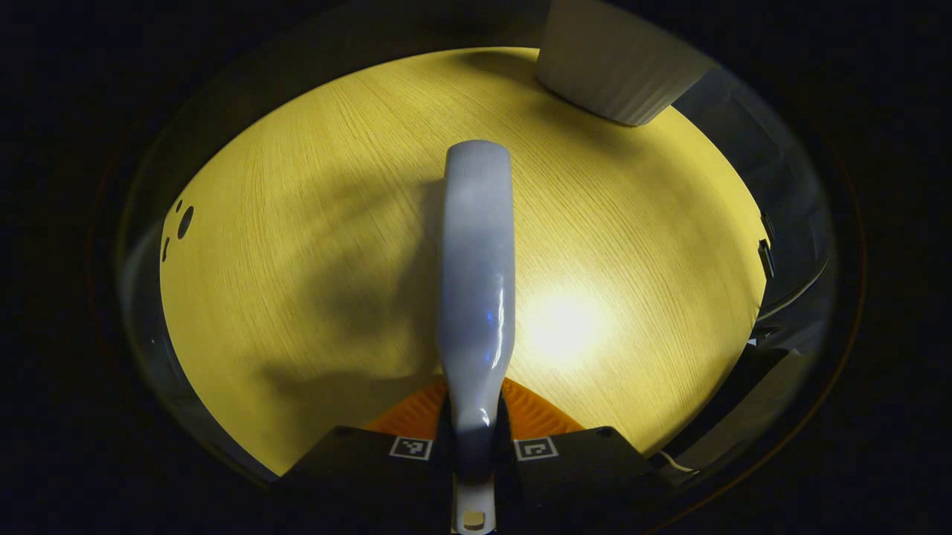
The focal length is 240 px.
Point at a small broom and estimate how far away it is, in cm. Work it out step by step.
Pixel: (476, 275)
Endpoints: (437, 337), (515, 337)
Size in the image = 515 − 437 = 78 px
Physical size ≈ 3.3 cm
Depth = focal length × physical size ÷ size in the image = 240 × 3.3 ÷ 78 = 10.2 cm
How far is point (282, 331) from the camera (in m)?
0.103
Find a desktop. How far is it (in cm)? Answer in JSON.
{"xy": [298, 223], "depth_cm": 11.7}
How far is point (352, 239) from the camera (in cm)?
12.1
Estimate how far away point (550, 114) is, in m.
0.165
